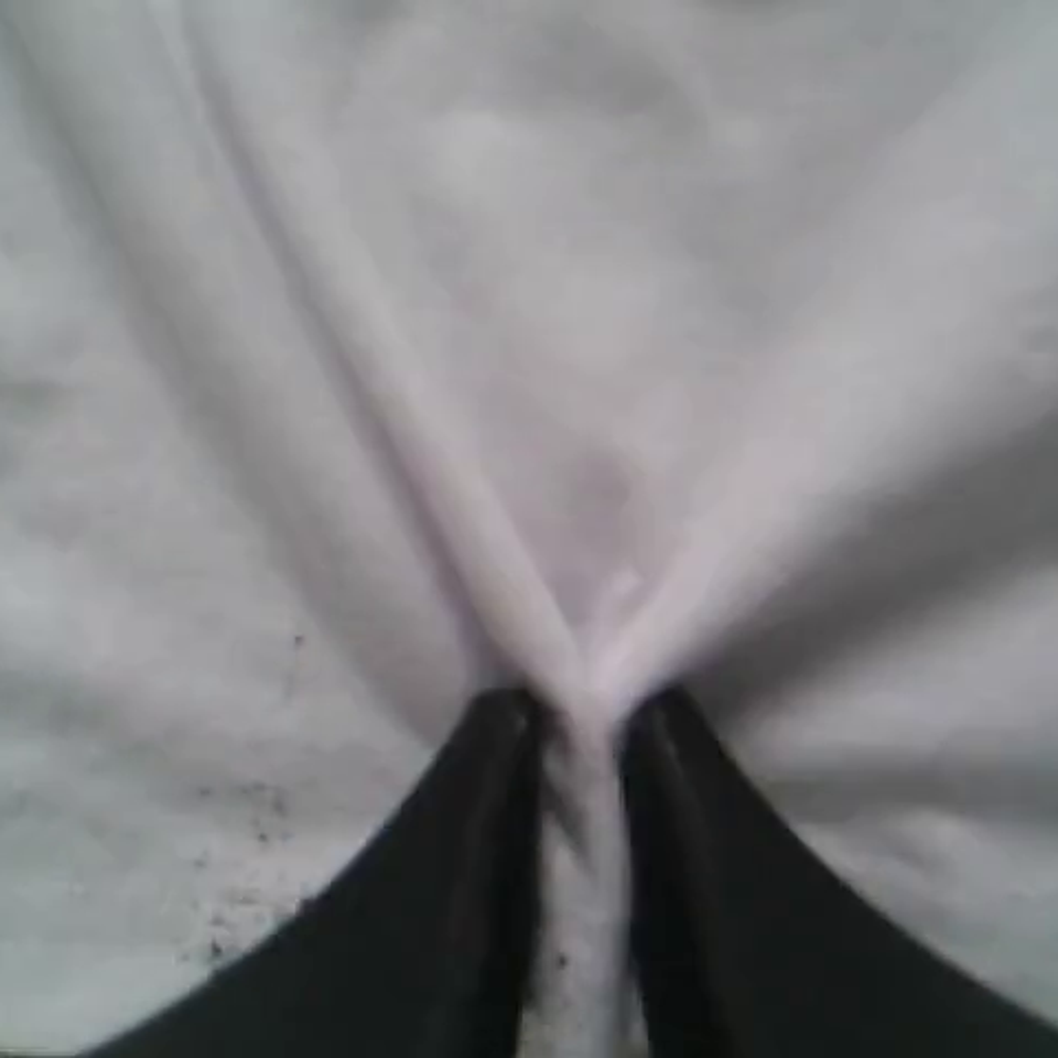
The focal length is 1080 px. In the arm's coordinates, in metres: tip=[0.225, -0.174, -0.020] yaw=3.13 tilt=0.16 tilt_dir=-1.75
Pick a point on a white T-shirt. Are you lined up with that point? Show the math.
White T-shirt: pixel (600, 331)
Spot straight below the gripper: (588, 769)
Offset right in the picture: about 0.001 m
Offset up in the picture: about 0.048 m
Picture right, in the arm's axes = (cos(yaw), sin(yaw)) = (cos(3.13), sin(3.13)) = (-1.000, 0.012)
Picture up, in the arm's axes = (-sin(yaw), cos(yaw)) = (-0.012, -1.000)
Move = offset right * picture right + offset up * picture up = 0.001 * (-1.000, 0.012) + 0.048 * (-0.012, -1.000) = (-0.002, -0.048) m
New position = tip + move = (0.225, -0.174) + (-0.002, -0.048) = (0.223, -0.222) m
Distance to move = sqrt((-0.002)^2 + (-0.048)^2) = 0.048 m
Lined up (within 0.02 m)? 0.048 >= 0.02, so no
